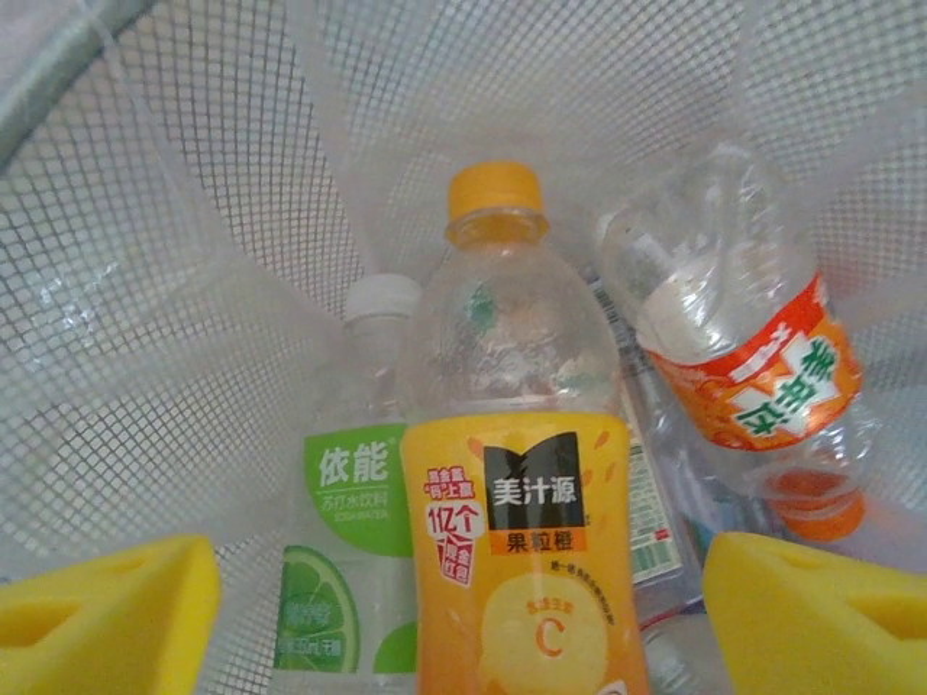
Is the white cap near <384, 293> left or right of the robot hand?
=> left
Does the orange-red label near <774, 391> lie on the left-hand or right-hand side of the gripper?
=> right
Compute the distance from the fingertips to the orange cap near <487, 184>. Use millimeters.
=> about 110mm
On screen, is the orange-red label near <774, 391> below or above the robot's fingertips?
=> above
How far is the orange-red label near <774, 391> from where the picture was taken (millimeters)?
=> about 163mm
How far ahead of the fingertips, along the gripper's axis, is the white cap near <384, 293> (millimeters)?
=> about 113mm
